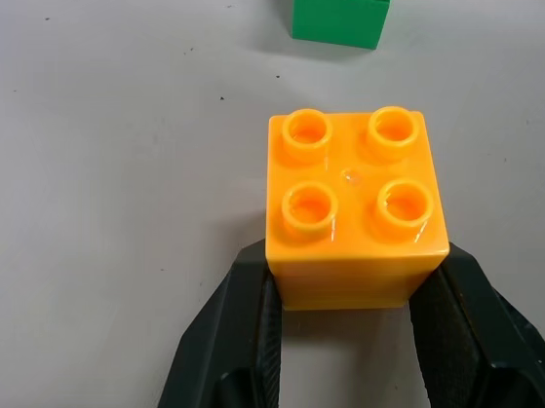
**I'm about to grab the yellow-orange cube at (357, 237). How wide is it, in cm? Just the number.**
3.5

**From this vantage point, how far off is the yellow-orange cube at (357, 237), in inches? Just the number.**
2.8

